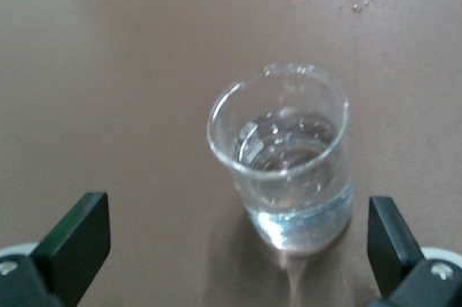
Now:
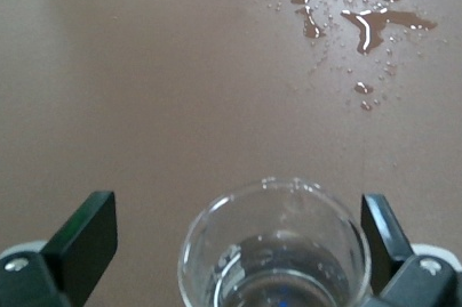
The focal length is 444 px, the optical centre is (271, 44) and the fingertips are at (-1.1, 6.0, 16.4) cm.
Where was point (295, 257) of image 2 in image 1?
[298, 128]
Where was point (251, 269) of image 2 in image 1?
[267, 141]
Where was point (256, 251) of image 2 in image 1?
[269, 127]
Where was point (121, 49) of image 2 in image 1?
out of view
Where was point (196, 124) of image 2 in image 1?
[209, 47]
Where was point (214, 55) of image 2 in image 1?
out of view
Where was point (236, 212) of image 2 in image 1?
[248, 96]
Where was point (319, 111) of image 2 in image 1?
[316, 19]
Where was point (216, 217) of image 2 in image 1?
[232, 101]
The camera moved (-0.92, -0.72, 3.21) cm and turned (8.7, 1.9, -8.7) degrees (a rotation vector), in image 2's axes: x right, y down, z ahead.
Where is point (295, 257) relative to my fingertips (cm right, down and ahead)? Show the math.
Same point in image 1: (298, 128)
Lens distortion: small
Corrected for the turn = (298, 128) rotated by (-8.7, -1.9, 8.7) degrees = (265, 202)
Disparity in y = 202 − 257 = -55 px
Pixels from centre = 202 − 44 = 158 px
Depth = (focal length × move down − pixels from centre × move ahead) / disparity = (444 × (-0.72) − 158 × 3.21) / (-55) = (-319.68 − 507.18) / (-55) = -826.86 / (-55) = 15.0 cm
Right of the camera = (x − centre x) × depth / focal length = (295 − 271) × 15.0 / 444 = 0.8 cm
Down from the camera = (y − centre y) × depth / focal length = (257 − 44) × 15.0 / 444 = 7.2 cm
From the fingertips = (right, down, depth) − fingertips = (0.8, 7.2, 15.0) − (-1.1, 6.0, 16.4) = (1.9, 1.2, -1.4) cm
Is that point where the fingertips would close? maybe
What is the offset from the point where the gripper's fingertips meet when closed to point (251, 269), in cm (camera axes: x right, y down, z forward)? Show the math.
Same point in image 1: (267, 141)
Lens distortion: small
Corrected for the turn = (267, 141) rotated by (-8.7, -1.9, 8.7) degrees = (231, 212)
Disparity in y = 212 − 269 = -57 px
Pixels from centre = 212 − 44 = 168 px
Depth = (focal length × move down − pixels from centre × move ahead) / disparity = (444 × (-0.72) − 168 × 3.21) / (-57) = (-319.68 − 539.28) / (-57) = -858.96 / (-57) = 15.1 cm
Right of the camera = (x − centre x) × depth / focal length = (251 − 271) × 15.1 / 444 = -0.7 cm
Down from the camera = (y − centre y) × depth / focal length = (269 − 44) × 15.1 / 444 = 7.7 cm
From the fingertips = (right, down, depth) − fingertips = (-0.7, 7.7, 15.1) − (-1.1, 6.0, 16.4) = (0.4, 1.7, -1.3) cm
Is that point where the fingertips would close? maybe
